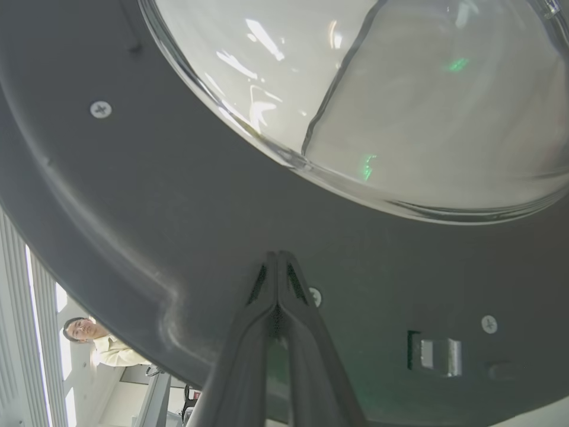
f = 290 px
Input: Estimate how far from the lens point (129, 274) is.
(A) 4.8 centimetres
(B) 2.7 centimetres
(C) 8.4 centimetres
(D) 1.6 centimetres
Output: C
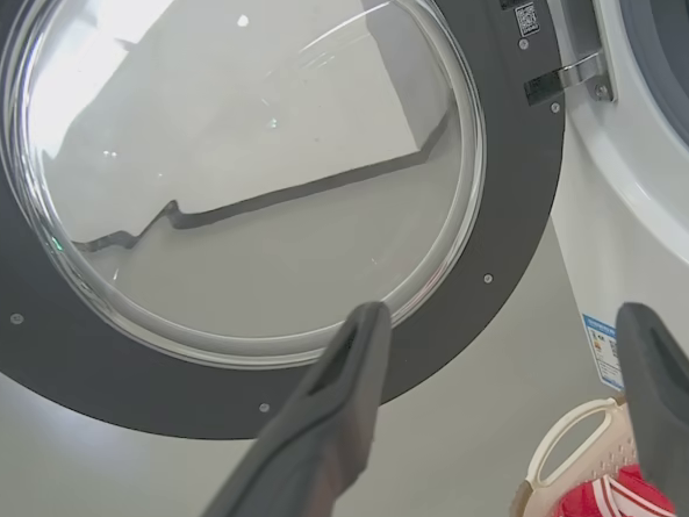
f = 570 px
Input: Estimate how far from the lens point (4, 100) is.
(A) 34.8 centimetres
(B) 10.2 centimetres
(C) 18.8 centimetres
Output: A
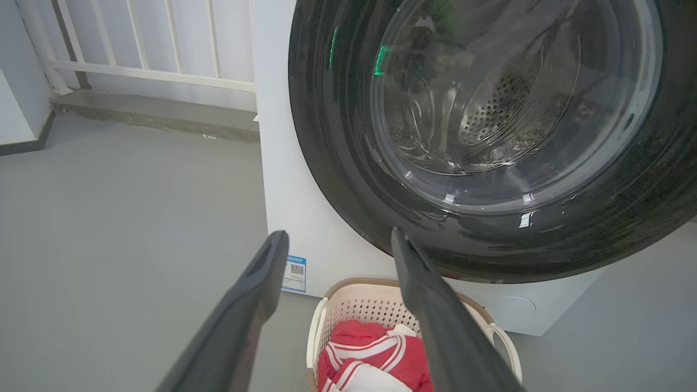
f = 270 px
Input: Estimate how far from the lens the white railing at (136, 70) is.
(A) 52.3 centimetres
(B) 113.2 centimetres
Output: B
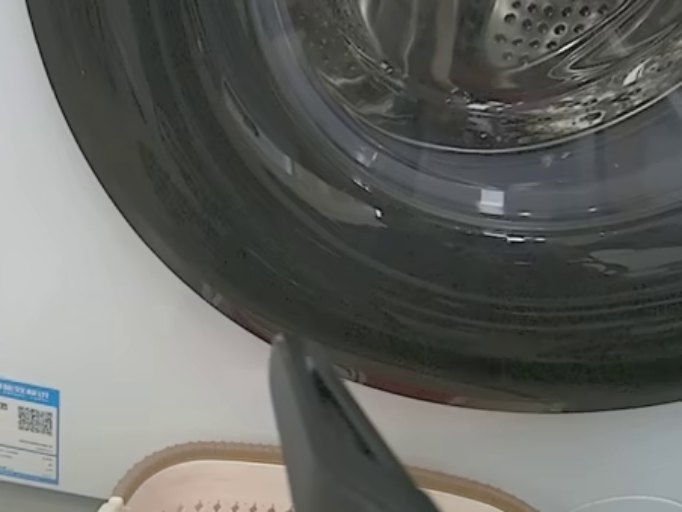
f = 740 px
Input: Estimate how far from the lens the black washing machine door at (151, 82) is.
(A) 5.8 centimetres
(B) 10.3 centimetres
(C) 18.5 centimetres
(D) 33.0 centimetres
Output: D
